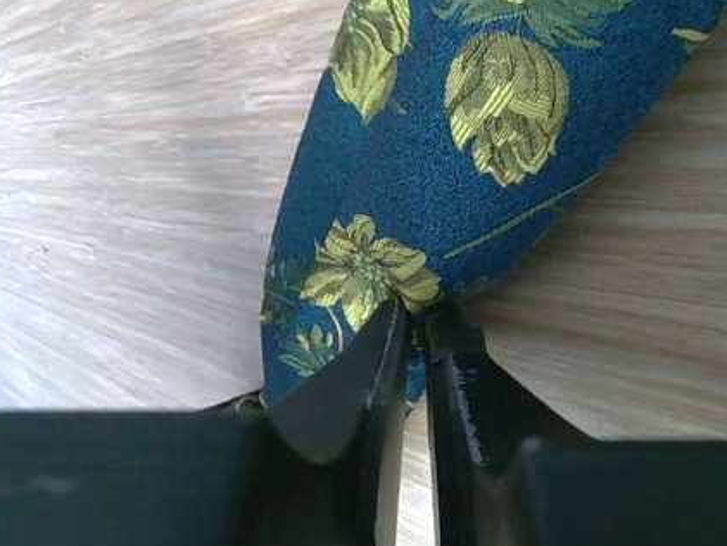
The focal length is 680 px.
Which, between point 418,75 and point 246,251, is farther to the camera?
point 246,251

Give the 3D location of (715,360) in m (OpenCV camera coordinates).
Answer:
(0.058, 0.014, 0.106)

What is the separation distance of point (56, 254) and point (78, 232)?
45mm

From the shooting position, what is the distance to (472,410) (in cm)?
8.9

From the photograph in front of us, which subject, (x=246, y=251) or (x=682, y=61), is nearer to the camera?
(x=682, y=61)

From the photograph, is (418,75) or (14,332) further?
(14,332)

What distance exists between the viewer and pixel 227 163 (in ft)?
0.659

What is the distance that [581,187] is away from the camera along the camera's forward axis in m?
0.106

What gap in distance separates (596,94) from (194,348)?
0.666 feet

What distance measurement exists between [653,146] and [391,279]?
0.179 ft

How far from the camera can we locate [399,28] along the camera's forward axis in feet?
0.379

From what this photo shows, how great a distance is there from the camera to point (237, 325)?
0.757ft

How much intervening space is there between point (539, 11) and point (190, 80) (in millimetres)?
132

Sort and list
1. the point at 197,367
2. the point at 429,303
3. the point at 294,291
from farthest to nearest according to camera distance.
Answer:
the point at 197,367 → the point at 294,291 → the point at 429,303

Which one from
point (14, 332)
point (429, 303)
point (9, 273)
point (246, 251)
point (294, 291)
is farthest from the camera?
point (14, 332)

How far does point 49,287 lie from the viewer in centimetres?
38.6

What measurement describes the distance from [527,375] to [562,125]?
60 mm

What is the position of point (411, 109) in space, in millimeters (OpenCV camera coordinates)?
(8, -28, 114)

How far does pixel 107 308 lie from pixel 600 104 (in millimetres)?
277

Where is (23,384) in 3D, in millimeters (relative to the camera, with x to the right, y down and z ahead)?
(-248, 81, 523)

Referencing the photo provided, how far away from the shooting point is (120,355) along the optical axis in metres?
0.334

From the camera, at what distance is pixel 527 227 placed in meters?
0.112

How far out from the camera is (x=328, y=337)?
0.159m
